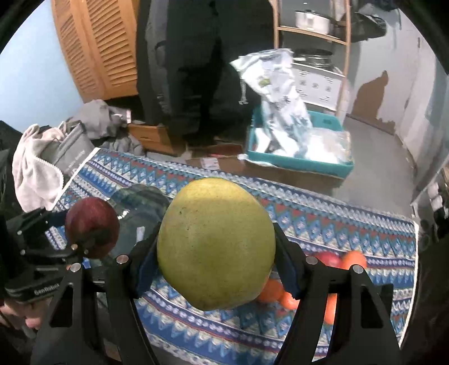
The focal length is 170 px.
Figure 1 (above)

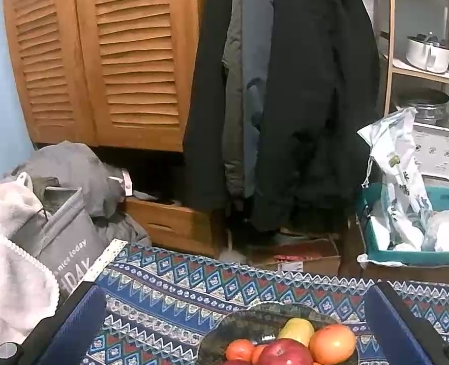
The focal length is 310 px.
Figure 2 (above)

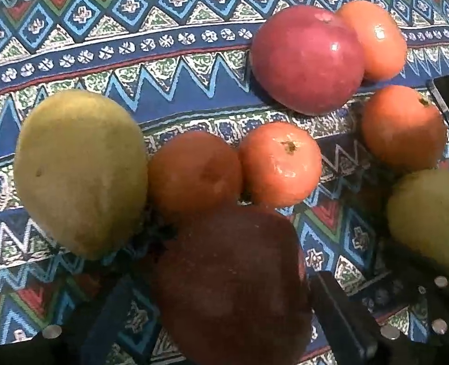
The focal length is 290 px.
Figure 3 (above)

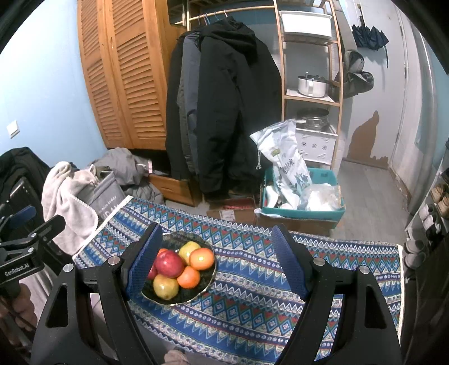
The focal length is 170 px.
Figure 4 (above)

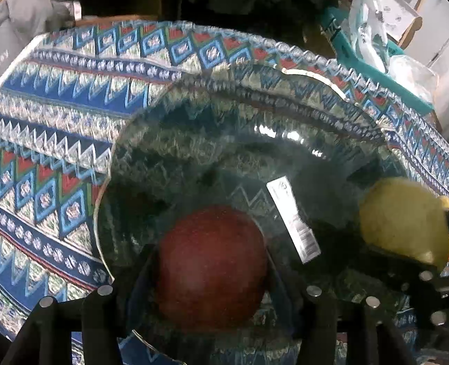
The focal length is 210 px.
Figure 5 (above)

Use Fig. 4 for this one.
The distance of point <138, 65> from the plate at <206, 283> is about 95.7 centimeters.
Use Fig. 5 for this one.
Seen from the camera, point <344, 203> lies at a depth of 17.7 centimeters.
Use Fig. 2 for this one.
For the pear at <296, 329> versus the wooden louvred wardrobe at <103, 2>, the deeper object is the wooden louvred wardrobe.
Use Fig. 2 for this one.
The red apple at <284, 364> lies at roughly 32.6 centimeters from the camera.
